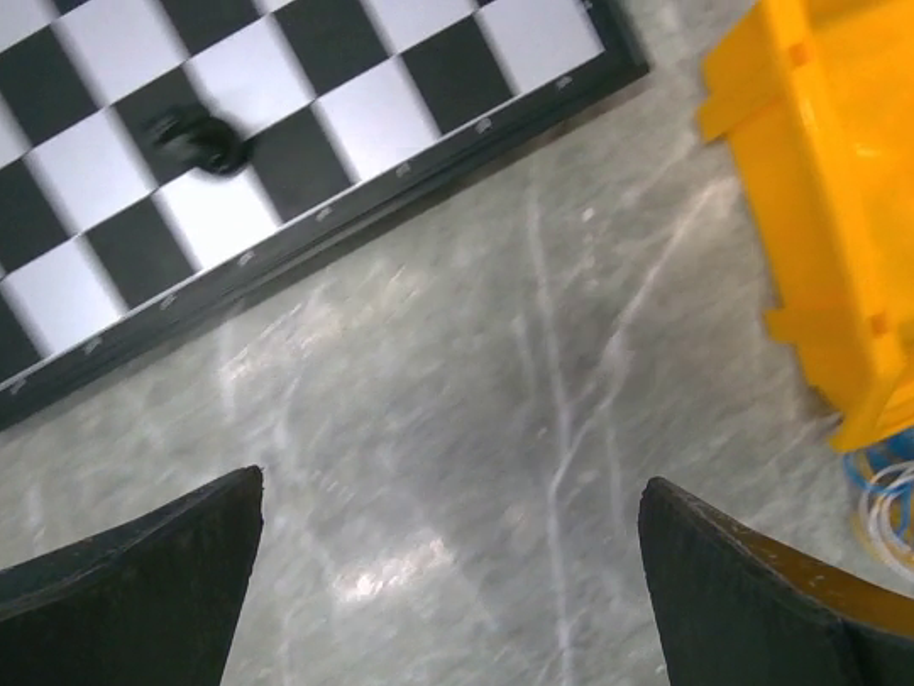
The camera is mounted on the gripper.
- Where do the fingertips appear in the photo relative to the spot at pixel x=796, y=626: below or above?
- Above
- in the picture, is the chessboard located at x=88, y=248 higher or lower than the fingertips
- Higher
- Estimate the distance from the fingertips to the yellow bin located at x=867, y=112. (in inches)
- Around 10.2 inches
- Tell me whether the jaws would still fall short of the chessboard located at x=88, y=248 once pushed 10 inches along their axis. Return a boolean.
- False
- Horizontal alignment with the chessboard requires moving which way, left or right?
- Left
